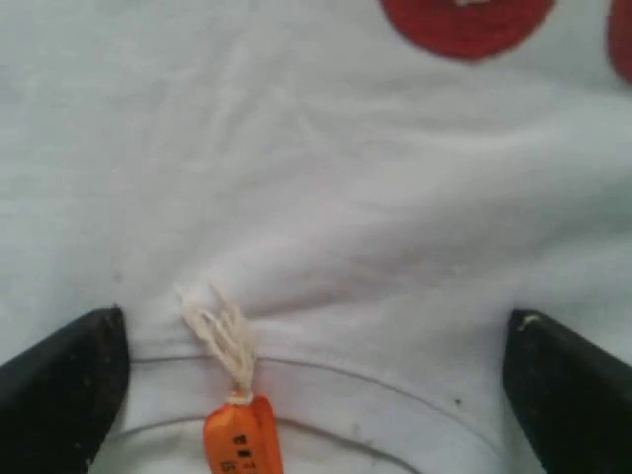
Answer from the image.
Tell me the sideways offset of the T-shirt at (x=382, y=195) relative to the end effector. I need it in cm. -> Right: 1.3 centimetres.
